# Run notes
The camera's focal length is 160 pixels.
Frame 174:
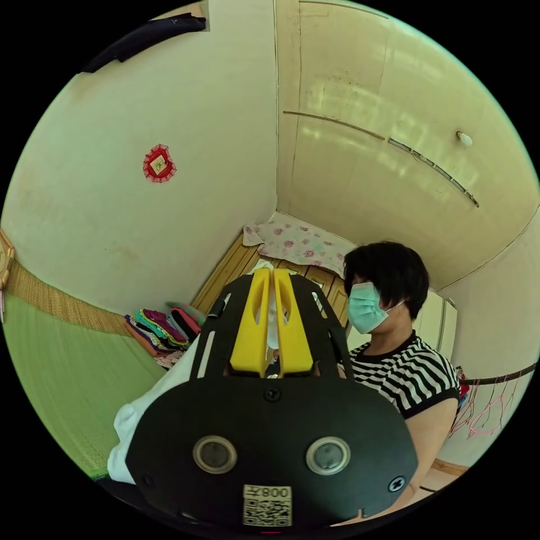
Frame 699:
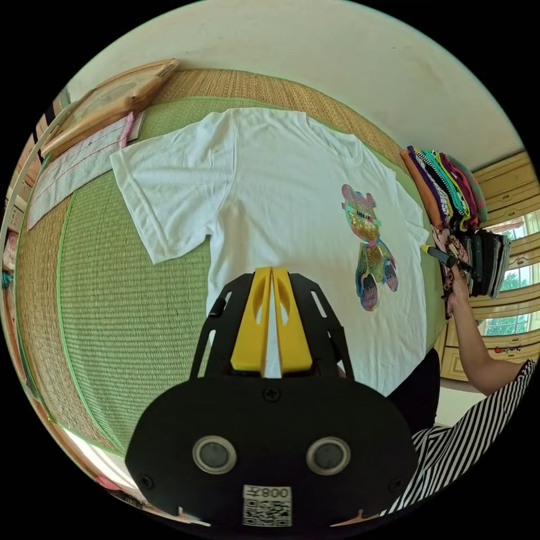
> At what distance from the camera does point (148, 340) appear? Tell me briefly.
Estimated at 0.18 m.
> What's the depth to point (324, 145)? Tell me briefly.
Depth: 0.34 m.
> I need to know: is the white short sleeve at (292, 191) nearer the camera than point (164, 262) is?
no
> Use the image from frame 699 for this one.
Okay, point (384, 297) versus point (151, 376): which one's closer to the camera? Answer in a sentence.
Point (151, 376) is in front.
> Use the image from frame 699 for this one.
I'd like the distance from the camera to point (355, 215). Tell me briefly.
Maybe 0.33 m.
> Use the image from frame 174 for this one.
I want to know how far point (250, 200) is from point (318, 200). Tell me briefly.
Estimated: 1.33 m.
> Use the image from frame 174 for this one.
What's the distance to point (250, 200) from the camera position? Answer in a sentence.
Point (250, 200) sits about 2.61 m away.
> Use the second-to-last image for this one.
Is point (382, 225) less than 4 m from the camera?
yes
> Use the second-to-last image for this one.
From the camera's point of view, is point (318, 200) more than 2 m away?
yes
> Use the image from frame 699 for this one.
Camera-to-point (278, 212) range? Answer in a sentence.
I'd say 0.27 m.
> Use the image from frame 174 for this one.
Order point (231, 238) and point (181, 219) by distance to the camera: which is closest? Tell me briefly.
Point (181, 219).
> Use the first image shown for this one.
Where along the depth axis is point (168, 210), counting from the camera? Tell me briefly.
Close to 1.36 m.
